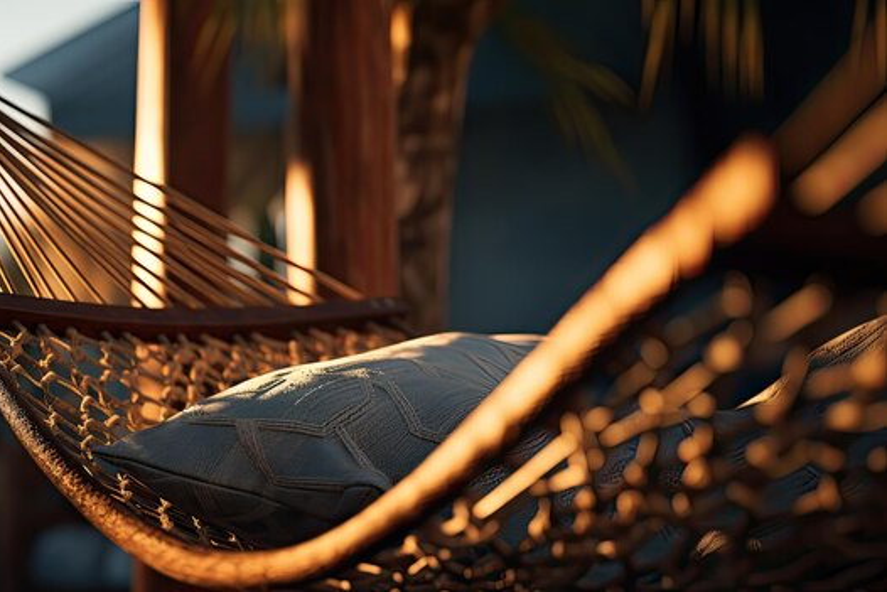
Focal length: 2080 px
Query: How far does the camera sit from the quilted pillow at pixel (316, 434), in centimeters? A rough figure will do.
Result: 219 cm.
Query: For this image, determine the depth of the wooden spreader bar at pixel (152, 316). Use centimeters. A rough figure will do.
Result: About 279 cm from the camera.
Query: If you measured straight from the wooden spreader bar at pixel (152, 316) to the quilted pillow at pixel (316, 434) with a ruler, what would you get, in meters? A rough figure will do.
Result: The distance is about 0.66 m.
